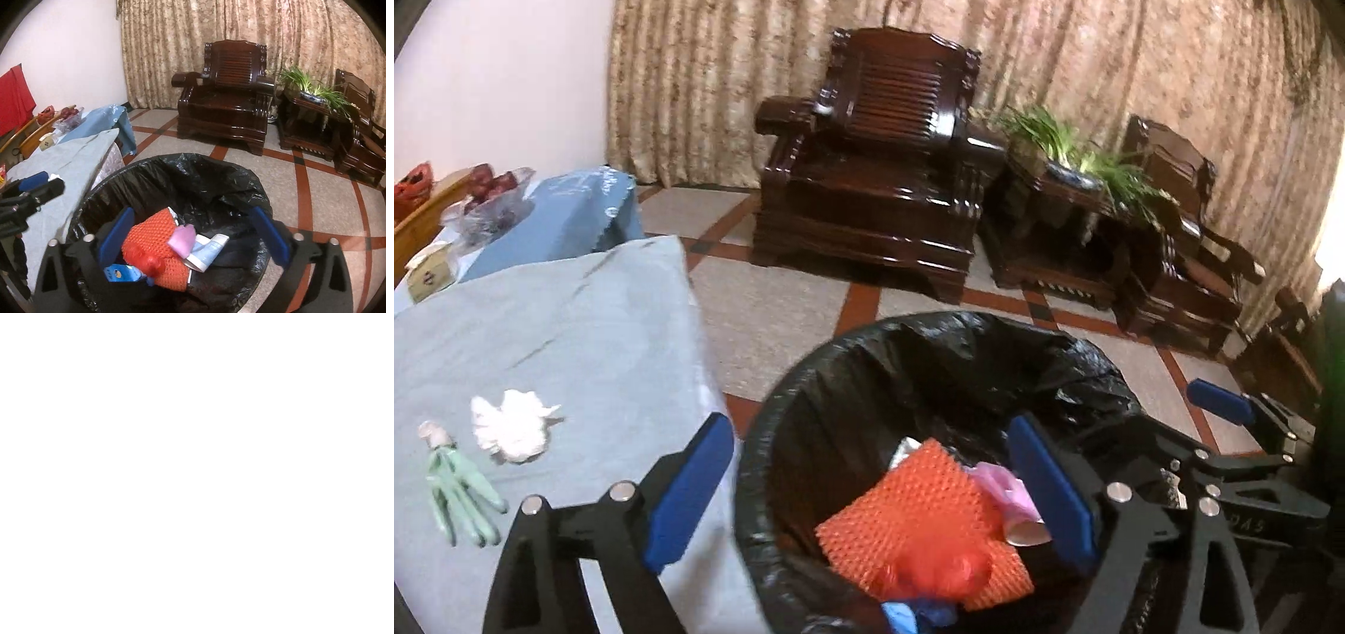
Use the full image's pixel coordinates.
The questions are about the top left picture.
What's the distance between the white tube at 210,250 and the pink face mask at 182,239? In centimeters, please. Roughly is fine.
about 5 cm
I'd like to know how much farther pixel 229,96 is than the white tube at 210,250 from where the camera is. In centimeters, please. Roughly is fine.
about 116 cm
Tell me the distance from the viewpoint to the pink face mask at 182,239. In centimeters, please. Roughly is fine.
about 23 cm
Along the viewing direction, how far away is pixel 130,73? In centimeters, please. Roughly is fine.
about 206 cm
